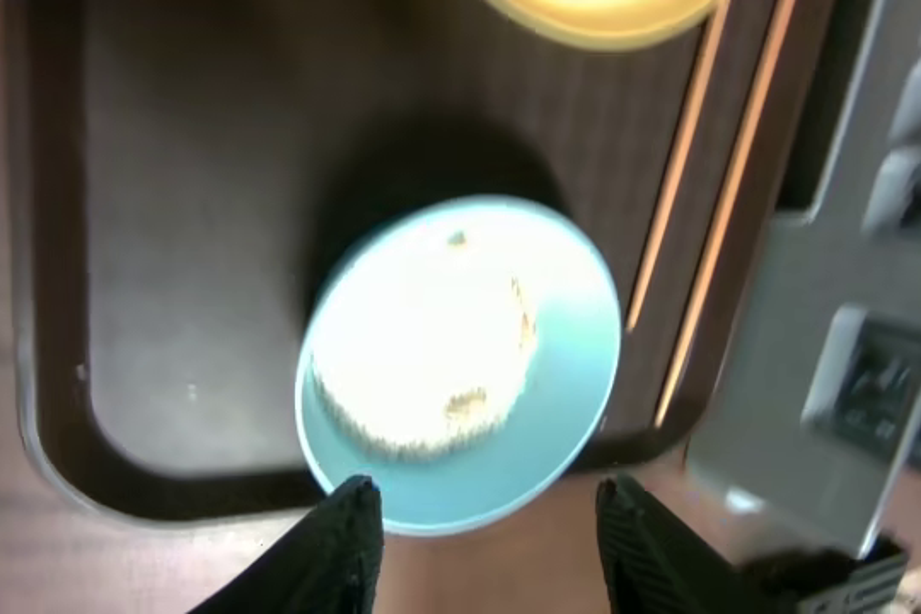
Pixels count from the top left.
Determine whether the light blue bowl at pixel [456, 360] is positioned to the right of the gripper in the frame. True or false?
false
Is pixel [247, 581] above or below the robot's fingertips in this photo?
Pixel [247, 581] appears below the robot's fingertips in the photo.
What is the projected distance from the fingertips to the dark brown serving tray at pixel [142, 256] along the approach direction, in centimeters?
In the pointing direction, the distance still to close between the jaws and the dark brown serving tray at pixel [142, 256] is 9.2 cm.
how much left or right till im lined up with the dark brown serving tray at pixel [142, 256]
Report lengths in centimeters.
The left/right displacement of the dark brown serving tray at pixel [142, 256] relative to the tool tip is 10.8 cm to the left.
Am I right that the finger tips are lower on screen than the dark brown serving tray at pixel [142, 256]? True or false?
True.
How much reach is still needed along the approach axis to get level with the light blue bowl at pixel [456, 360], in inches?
The fingertips would draw even with the light blue bowl at pixel [456, 360] after a forward move of 4.6 in.
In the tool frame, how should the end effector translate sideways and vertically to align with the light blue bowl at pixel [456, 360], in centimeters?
Aligning the claw with the light blue bowl at pixel [456, 360] in gripper coordinates takes 1.1 cm to the left and 4.3 cm down.
